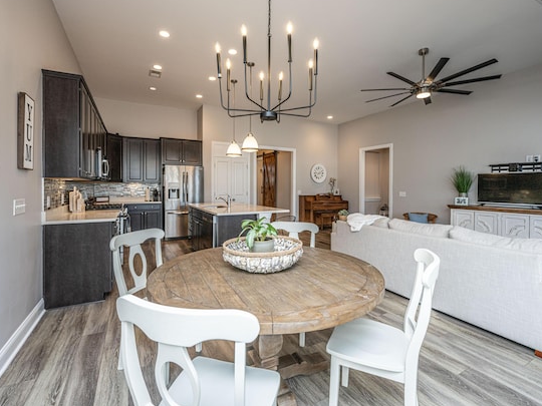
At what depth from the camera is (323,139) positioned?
793 cm

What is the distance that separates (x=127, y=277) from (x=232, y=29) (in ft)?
11.3

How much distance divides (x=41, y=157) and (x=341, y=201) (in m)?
6.61

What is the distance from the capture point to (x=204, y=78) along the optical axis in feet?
15.8

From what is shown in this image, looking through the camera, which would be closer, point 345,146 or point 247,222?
point 247,222

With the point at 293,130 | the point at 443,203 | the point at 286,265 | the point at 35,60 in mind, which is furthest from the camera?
the point at 293,130

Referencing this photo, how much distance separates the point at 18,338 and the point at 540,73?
714 centimetres

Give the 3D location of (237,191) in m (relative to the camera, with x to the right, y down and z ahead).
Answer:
(-0.83, -0.27, 6.69)

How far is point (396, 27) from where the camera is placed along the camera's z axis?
10.8 feet

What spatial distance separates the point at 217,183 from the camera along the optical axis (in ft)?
21.2

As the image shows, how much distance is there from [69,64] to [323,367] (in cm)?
465

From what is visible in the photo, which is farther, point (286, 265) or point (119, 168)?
point (119, 168)

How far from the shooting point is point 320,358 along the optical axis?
1948 mm

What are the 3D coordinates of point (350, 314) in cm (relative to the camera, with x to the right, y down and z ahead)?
(31, 43, 109)

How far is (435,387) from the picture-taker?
1.73 metres

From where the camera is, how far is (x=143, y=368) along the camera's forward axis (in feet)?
6.12

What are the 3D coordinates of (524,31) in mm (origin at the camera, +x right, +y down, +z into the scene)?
(3119, -2117, 3419)

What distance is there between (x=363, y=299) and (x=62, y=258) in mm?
2925

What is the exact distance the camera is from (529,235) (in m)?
4.18

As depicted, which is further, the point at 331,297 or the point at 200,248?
the point at 200,248

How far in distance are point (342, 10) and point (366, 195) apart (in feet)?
18.1

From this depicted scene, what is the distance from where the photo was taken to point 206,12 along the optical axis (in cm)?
301

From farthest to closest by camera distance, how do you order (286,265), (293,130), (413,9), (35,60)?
(293,130) → (413,9) → (35,60) → (286,265)
